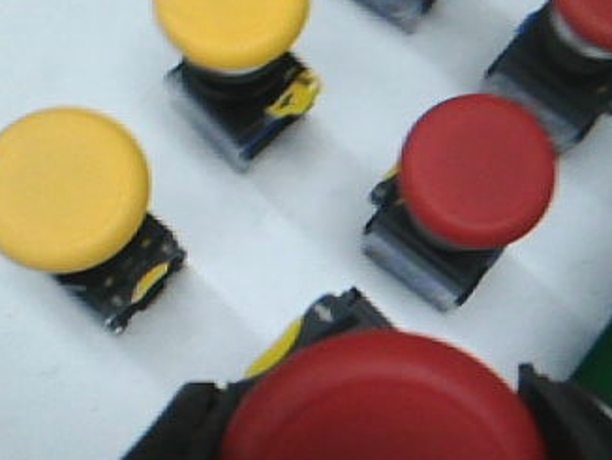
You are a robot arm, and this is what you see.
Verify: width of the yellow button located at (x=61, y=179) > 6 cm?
no

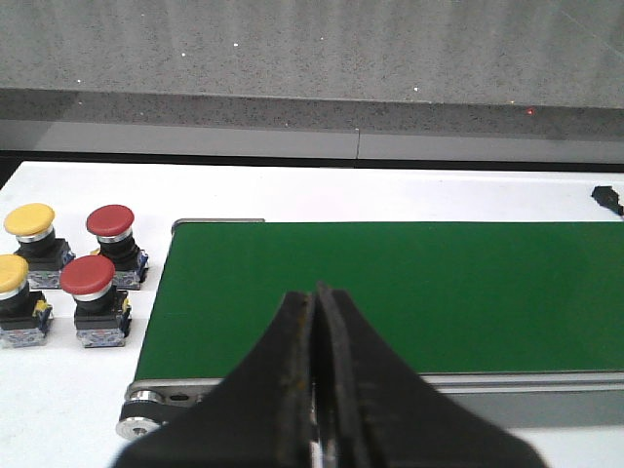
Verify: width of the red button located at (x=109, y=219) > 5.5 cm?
no

